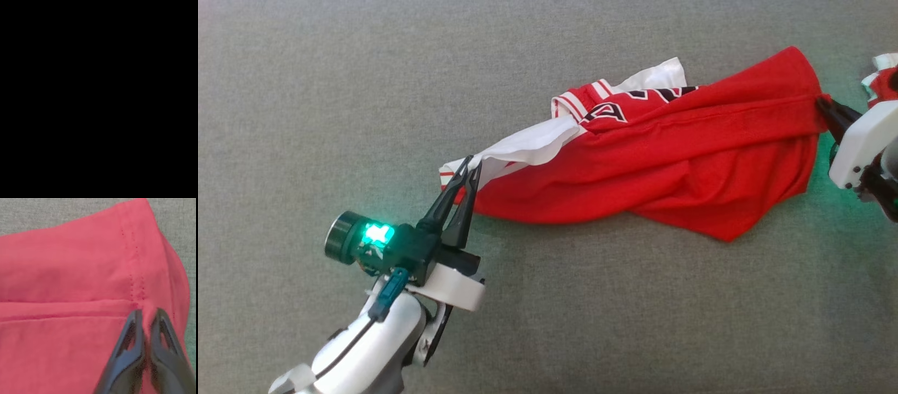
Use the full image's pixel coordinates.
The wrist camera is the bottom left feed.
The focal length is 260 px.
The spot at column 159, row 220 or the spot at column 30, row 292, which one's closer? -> spot at column 30, row 292
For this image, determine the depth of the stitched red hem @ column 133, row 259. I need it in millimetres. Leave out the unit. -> 114
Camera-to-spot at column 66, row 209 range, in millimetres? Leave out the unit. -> 167
